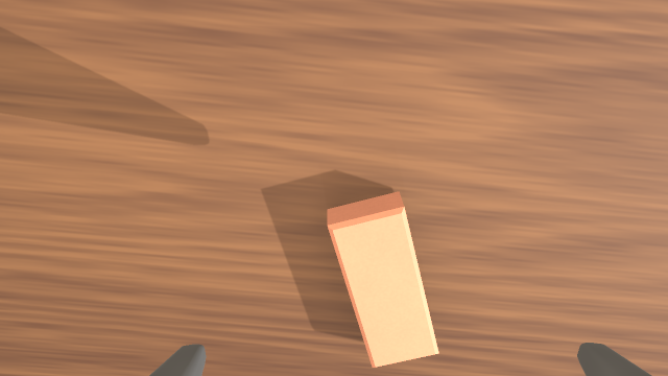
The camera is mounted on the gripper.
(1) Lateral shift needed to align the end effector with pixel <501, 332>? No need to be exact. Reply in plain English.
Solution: Estimate: 4 cm right.
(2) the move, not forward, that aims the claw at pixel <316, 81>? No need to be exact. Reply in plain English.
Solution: You'd go 1 cm left and 4 cm up.
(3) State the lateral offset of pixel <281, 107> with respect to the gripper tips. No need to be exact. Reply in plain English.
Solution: 2 cm left, more or less.
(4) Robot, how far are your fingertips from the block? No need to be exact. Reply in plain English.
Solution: Around 3 cm, I'd say.
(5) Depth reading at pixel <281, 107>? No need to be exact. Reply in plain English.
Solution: About 11 cm.
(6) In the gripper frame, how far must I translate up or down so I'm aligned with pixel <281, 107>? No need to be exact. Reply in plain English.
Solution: 3 cm up relative to the gripper axis.
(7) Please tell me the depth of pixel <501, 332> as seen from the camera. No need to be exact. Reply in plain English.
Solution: Approximately 14 cm.
